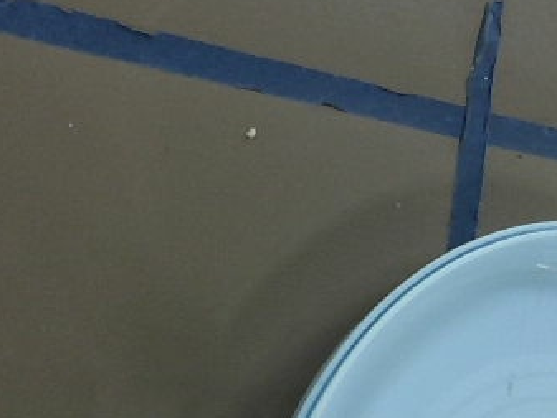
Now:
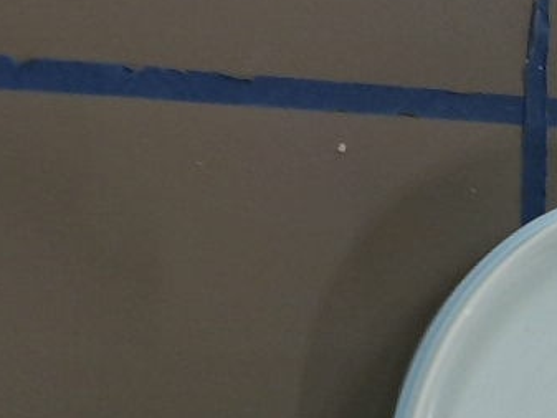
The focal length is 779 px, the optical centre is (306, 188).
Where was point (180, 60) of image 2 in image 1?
out of view
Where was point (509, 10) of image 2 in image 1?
[458, 10]
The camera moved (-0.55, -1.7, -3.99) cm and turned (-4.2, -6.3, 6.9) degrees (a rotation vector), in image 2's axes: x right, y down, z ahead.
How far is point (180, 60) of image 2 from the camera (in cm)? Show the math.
Match in image 1: out of view, so can't triangulate
Depth by eye ≈ 23.7 cm
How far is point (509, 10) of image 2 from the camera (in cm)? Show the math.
Match in image 1: (458, 10)
Lens distortion: small
Corrected for the turn = (458, 10) rotated by (4.2, 6.3, -6.9) degrees = (526, -80)
Disparity in y = -80 - 10 = -90 px
Pixels from centre = -80 - 188 = -268 px
Depth = (focal length · move down - pixels from centre · move ahead) / disparity = (779 · (-1.7) - (-268) · (-3.99)) / (-90) = (-1324.3 - 1069.32) / (-90) = -2393.62 / (-90) = 26.6 cm
